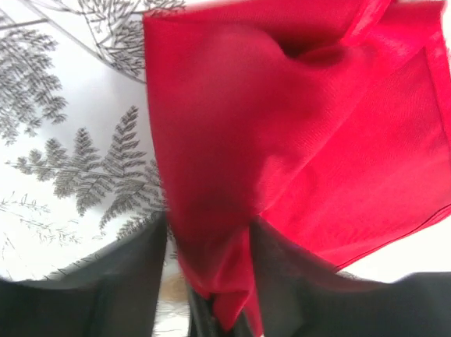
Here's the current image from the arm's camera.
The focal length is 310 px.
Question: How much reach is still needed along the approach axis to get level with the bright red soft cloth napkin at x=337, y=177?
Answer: around 2.7 centimetres

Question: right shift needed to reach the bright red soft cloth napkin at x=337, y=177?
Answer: yes

